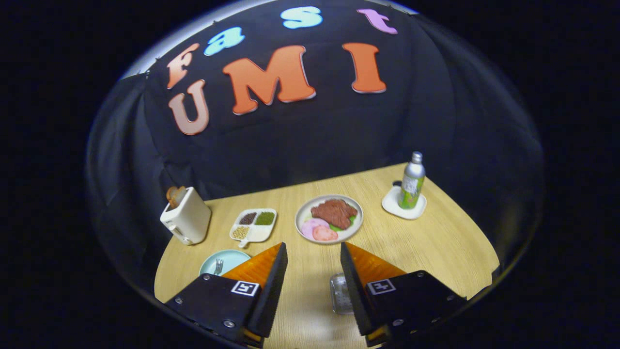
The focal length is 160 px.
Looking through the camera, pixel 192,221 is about 42.9 centimeters away.
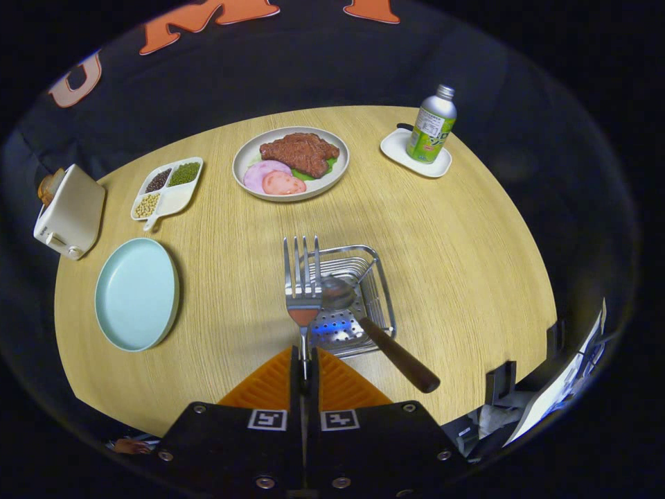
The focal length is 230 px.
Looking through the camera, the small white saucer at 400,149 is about 40.6 centimeters away.
